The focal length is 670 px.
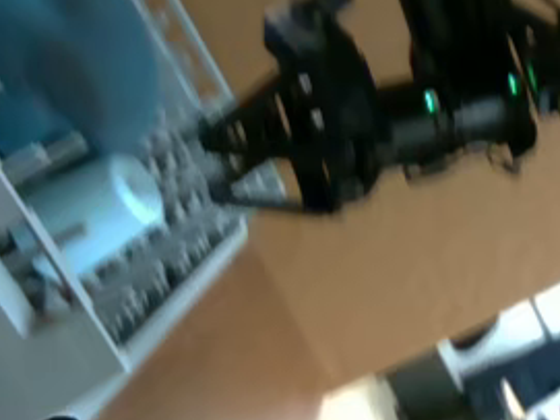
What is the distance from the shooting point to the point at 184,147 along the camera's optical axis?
0.786 meters

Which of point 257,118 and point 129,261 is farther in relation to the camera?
point 129,261

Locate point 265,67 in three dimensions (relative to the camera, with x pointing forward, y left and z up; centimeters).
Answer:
(92.8, 1.7, 19.2)

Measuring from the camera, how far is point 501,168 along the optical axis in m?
0.890

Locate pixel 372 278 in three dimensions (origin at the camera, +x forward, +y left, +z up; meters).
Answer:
(0.957, -0.134, -0.098)

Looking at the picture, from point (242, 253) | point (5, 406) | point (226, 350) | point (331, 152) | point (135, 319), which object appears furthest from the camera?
point (242, 253)

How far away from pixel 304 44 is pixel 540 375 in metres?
3.228

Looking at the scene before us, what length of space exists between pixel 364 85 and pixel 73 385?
24.4cm

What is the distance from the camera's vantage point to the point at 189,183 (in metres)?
0.754

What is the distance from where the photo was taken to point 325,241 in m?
0.959

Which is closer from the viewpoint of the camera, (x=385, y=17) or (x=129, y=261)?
(x=129, y=261)

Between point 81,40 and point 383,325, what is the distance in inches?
23.75

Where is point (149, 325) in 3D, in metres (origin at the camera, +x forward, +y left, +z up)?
(0.592, 0.106, -0.097)

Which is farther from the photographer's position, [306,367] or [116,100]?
[306,367]

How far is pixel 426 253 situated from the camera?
36.80 inches

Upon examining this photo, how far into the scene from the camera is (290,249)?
3.181 ft

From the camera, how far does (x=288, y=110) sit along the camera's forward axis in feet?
1.224

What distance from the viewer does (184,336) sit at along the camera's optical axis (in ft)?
2.305

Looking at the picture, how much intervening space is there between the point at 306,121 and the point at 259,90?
0.031 m

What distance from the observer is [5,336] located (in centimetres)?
41.9

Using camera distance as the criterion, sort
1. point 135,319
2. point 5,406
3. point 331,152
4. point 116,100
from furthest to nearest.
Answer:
1. point 135,319
2. point 116,100
3. point 5,406
4. point 331,152

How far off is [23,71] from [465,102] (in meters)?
0.297

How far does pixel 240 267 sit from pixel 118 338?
0.339m
